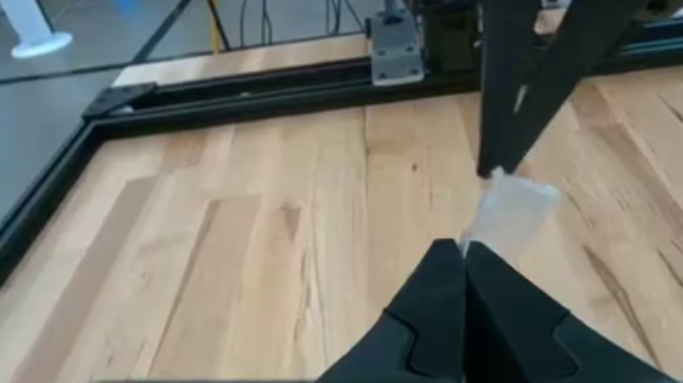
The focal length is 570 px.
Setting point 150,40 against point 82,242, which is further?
point 150,40

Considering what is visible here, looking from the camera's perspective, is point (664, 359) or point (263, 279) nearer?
point (664, 359)

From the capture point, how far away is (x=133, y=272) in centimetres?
42.9

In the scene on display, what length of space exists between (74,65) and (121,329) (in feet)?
9.157

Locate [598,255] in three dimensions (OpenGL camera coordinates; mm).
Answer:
(167, -42, -351)

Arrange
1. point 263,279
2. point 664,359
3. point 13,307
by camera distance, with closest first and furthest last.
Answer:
point 664,359 < point 263,279 < point 13,307

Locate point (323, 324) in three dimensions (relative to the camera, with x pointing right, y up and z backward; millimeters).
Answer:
(-10, -82, -353)

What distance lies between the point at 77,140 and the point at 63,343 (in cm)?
25.0

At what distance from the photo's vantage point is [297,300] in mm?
374

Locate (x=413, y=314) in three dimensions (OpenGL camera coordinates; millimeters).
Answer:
(10, -16, -74)

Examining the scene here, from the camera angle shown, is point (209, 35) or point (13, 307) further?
point (209, 35)

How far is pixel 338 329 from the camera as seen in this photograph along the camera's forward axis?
0.348 meters

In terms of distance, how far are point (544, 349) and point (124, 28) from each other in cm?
342.7

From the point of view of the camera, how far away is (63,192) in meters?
0.528

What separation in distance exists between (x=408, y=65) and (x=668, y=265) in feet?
1.042

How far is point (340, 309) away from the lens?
14.20 inches

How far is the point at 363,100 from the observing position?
1.829 feet

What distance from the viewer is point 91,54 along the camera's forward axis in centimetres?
291.5

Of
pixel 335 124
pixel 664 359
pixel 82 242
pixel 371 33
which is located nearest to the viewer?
pixel 664 359

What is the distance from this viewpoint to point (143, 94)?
62.2 centimetres

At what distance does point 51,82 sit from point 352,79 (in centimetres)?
252.3

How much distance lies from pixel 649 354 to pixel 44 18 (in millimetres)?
3388

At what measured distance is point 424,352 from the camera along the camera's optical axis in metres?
0.064
